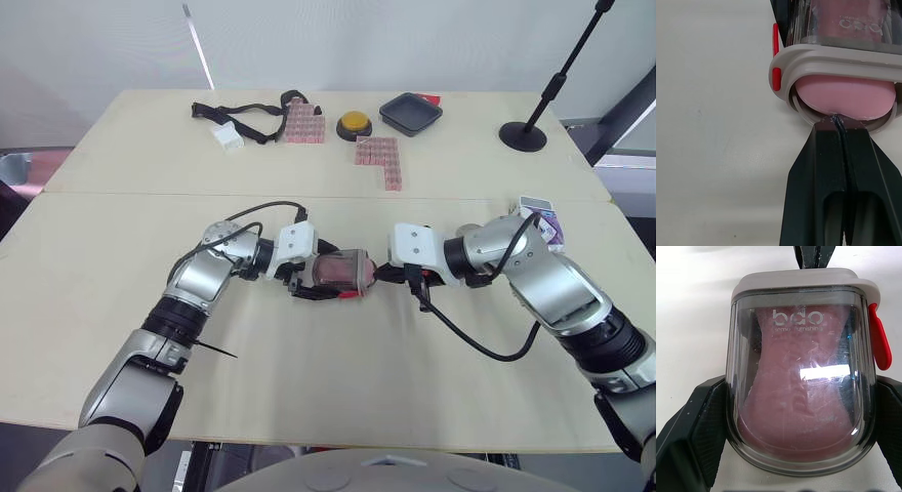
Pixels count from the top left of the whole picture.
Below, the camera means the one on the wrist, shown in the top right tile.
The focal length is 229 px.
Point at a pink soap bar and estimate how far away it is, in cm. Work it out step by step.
Pixel: (847, 95)
Edge pixels: (797, 93), (893, 102)
Span in pixels = √((893 − 797)² + (102 − 93)²) = 96 px
Physical span ≈ 4.5 cm
Distance from the camera = focal length × physical span / span in pixels = 229 × 4.5 / 96 = 10.7 cm
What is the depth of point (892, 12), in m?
0.121
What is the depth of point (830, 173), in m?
0.060
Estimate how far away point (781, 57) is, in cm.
9.9
